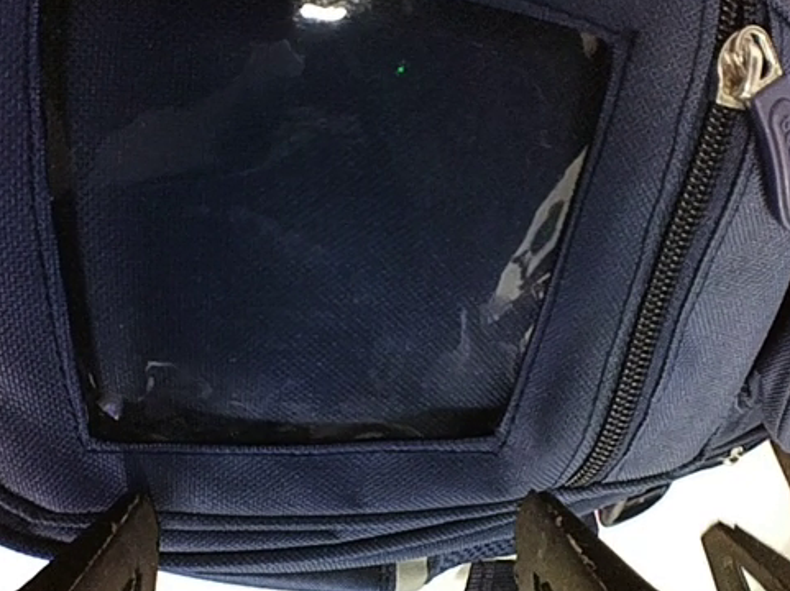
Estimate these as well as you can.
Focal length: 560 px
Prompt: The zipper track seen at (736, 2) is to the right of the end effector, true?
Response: Yes

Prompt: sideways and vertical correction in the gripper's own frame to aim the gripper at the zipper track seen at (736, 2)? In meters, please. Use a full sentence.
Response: To center the zipper track seen at (736, 2) on the tool axis, the gripper moves 0.067 m to the right and 0.092 m up.

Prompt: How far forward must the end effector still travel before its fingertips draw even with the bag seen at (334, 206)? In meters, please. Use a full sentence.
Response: The remaining forward travel before the fingers are even with the bag seen at (334, 206) is 0.013 m.

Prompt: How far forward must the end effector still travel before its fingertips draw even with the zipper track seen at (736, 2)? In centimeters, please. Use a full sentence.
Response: Measured along the approach axis, the fingertips are short of the zipper track seen at (736, 2) by 2.2 cm.

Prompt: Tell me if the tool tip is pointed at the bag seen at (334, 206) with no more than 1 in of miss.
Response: No

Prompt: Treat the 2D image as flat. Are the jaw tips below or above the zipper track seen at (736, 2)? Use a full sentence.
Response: In the 2D image, the jaw tips are below the zipper track seen at (736, 2).

